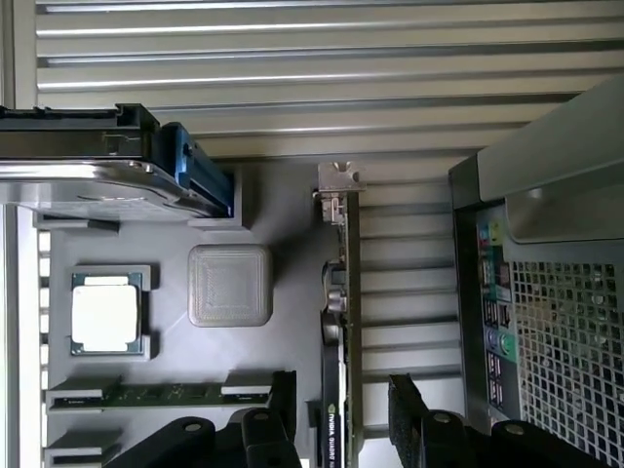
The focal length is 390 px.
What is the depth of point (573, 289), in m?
0.173
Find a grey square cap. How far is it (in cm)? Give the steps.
Location: (231, 285)
Edge pixels: (188, 285), (272, 285)
Size in pixels = 272 - 188 = 84 px
Physical size ≈ 2.9 cm
Depth = focal length × physical size / size in pixels = 390 × 2.9 / 84 = 13.5 cm
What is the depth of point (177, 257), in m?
0.269
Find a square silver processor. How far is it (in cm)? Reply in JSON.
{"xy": [108, 312], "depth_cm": 25.2}
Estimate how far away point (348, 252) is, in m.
0.198
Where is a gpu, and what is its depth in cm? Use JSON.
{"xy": [342, 312], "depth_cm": 20.1}
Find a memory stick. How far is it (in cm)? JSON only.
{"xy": [156, 392], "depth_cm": 25.3}
